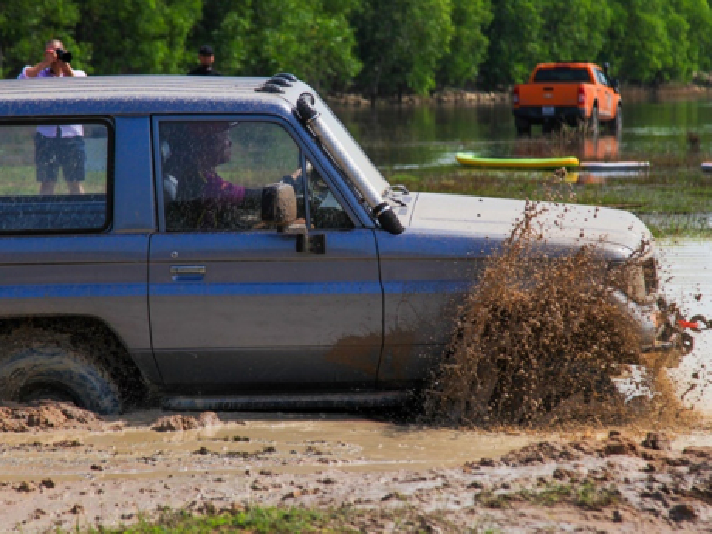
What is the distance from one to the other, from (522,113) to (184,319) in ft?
108

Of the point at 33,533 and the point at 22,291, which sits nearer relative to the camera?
the point at 33,533

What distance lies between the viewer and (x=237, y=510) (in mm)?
4977

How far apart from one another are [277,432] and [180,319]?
0.76m

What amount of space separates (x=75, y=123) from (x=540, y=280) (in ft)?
8.33

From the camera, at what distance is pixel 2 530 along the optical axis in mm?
4990

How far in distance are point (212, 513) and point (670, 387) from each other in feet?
9.89

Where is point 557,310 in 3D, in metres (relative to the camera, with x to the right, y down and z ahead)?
(1.03, 0.22, 6.43)

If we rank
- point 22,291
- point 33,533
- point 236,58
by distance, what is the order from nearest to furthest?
point 33,533 < point 22,291 < point 236,58

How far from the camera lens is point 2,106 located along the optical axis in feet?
21.1

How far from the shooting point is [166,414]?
660 cm

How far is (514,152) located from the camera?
30.2 meters

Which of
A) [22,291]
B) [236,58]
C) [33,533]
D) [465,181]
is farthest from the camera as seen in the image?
[236,58]

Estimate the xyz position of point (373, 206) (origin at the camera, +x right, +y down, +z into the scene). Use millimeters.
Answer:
(91, -311, 6444)

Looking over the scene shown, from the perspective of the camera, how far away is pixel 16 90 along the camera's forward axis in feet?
21.9

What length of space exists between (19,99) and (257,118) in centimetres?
126

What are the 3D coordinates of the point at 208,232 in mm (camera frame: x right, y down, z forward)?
(-761, -175, 6417)

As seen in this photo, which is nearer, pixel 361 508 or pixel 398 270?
pixel 361 508

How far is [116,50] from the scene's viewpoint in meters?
70.0

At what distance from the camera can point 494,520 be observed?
4803 millimetres

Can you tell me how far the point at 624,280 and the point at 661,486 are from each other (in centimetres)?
159

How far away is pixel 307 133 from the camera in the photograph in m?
6.40

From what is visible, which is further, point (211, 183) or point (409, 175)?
point (409, 175)
